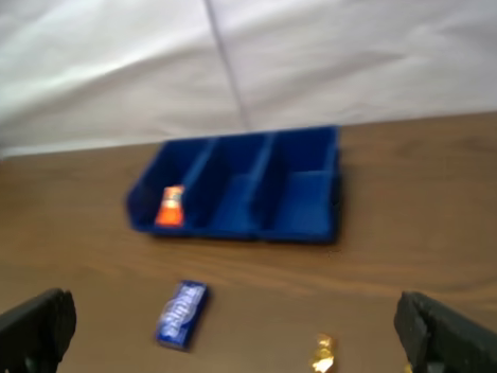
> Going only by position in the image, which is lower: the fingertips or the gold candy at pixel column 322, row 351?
The gold candy at pixel column 322, row 351.
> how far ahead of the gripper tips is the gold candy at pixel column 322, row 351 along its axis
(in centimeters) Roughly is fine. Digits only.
15
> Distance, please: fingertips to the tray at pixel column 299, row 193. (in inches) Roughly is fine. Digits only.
17
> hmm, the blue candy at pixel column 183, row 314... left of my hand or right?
left
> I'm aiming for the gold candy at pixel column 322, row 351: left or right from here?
right
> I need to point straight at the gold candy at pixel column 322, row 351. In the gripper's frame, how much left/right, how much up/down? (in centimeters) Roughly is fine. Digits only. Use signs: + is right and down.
(8, 23)
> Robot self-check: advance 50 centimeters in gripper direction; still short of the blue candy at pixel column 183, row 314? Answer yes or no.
No.
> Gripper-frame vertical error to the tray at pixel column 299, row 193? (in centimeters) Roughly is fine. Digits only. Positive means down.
18
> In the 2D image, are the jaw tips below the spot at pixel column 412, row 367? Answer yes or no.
No.
